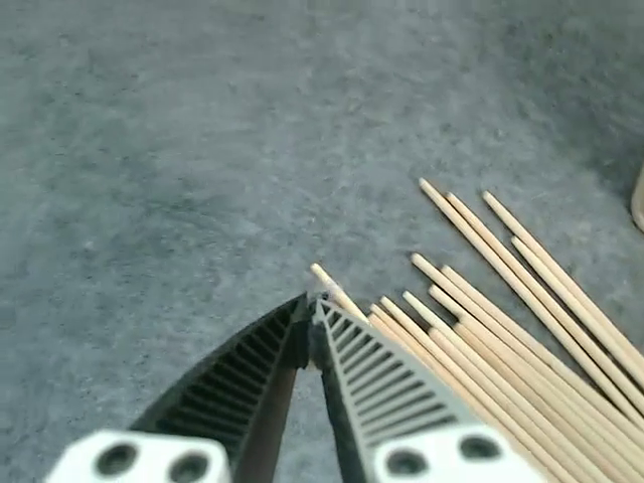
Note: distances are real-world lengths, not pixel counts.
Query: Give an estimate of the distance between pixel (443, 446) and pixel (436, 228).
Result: Approximately 7.3 inches.
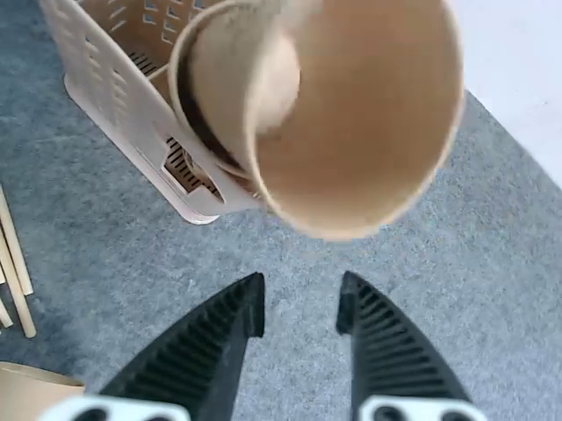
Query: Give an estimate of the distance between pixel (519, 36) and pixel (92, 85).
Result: Approximately 13.5 inches.
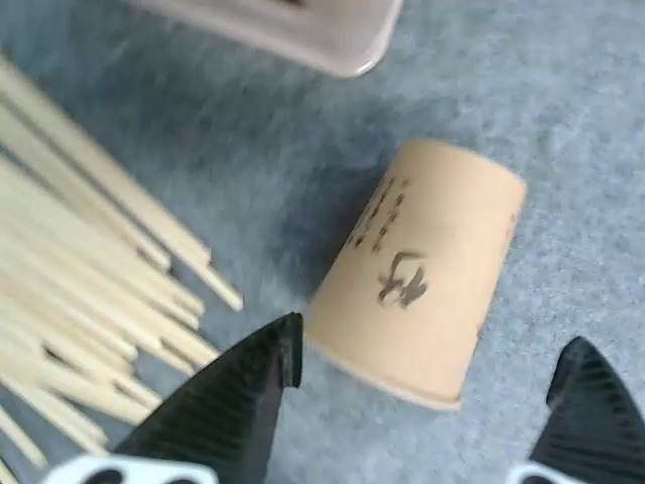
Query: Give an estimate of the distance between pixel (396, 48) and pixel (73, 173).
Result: Approximately 6.2 inches.
